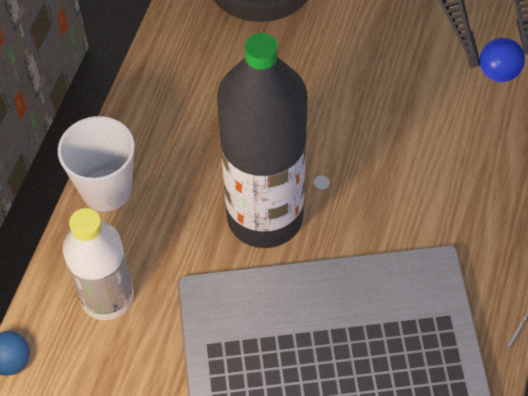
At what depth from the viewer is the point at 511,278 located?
50.11 inches

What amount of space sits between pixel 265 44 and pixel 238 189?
20.2 centimetres

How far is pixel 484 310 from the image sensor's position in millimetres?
1254

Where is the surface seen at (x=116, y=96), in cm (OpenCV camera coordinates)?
(-17.9, -12.4, 140.5)

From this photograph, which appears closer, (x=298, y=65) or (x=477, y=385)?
(x=477, y=385)

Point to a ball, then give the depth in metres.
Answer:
(502, 59), 1.086 metres

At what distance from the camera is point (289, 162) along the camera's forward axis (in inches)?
45.52

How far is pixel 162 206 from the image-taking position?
4.346ft

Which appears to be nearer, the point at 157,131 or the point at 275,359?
the point at 275,359

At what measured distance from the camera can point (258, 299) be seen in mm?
1251

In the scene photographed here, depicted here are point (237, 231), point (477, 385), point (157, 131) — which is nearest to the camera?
point (477, 385)

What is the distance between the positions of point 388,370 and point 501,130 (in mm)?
344

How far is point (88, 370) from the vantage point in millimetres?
1224

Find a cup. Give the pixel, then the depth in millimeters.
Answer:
[99, 158], 1331 millimeters

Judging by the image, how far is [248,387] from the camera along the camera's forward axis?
1198 millimetres

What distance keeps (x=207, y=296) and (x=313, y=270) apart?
0.393ft

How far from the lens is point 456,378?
120.1cm

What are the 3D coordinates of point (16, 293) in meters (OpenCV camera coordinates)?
(-0.273, 0.105, 1.271)

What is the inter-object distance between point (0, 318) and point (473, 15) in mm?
1010
